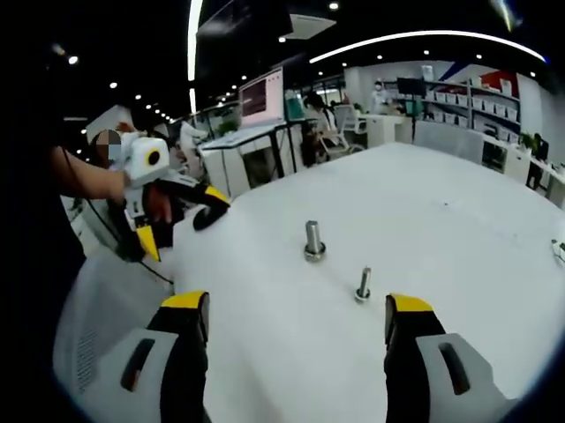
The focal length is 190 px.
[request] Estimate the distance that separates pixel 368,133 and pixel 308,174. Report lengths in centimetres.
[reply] Close to 286.8 centimetres.
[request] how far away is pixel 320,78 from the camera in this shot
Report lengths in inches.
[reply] The depth is 164.0 inches.
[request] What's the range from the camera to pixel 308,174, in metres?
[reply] Pixel 308,174 sits about 0.624 metres away.
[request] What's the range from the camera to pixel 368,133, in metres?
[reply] Approximately 2.828 metres.
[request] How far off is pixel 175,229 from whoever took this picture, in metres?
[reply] Looks like 0.463 metres.
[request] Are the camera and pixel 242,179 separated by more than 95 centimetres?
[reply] yes
